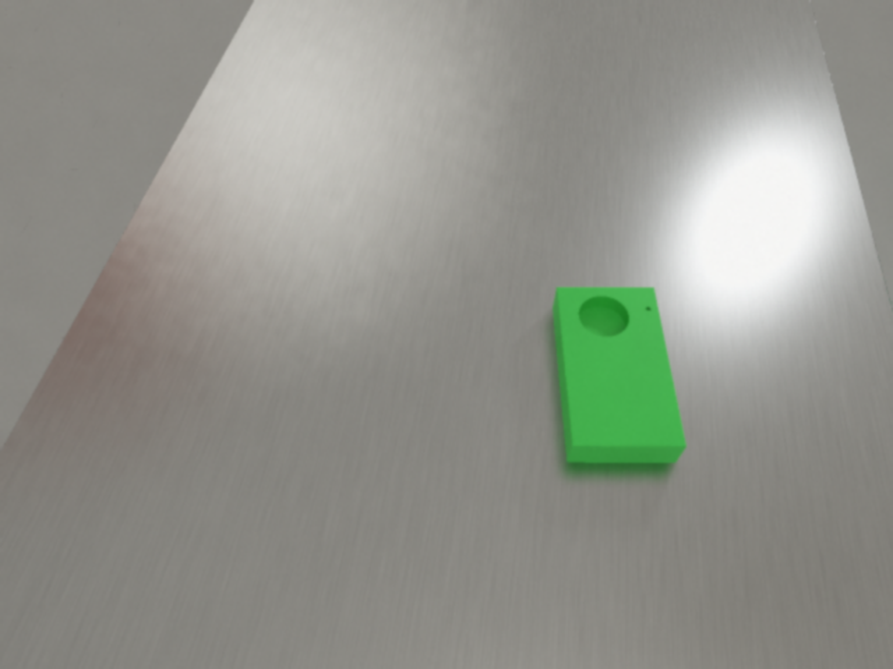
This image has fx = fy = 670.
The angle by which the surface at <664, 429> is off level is 0°.
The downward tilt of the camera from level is 56°.
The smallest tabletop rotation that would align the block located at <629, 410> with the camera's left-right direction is 89°.
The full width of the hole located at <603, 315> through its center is 4 cm.
